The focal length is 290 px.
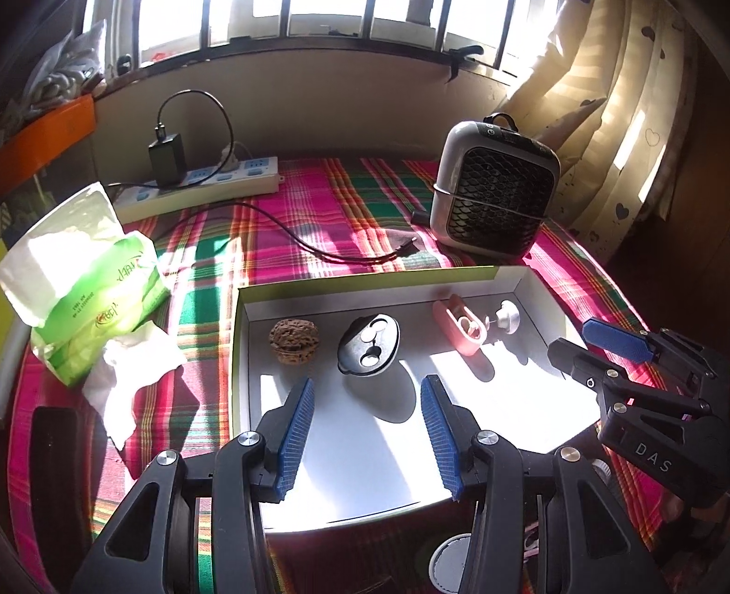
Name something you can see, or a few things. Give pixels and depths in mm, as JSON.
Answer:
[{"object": "walnut", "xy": [292, 340], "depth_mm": 164}, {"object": "shallow white tray", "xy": [530, 281], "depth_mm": 227}]

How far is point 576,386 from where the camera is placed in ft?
0.58

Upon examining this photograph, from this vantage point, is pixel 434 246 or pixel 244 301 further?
pixel 434 246

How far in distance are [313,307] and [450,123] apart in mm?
498

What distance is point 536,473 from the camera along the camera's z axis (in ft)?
0.20

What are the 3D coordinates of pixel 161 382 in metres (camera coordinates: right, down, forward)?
(-0.142, 0.058, 0.157)

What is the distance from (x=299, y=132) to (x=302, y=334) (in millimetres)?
429

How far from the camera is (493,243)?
26.2 centimetres

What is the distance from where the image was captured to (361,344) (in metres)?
0.18

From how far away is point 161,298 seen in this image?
0.20 m

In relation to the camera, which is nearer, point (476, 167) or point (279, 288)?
point (279, 288)

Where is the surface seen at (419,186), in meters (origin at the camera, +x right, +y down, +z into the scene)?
(0.080, -0.164, 0.397)

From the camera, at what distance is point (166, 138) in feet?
0.88

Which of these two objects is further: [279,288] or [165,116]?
[165,116]

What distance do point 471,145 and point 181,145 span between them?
14.10 inches

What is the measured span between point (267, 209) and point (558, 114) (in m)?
0.56

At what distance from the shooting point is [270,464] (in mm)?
68

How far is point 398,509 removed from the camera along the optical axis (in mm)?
125
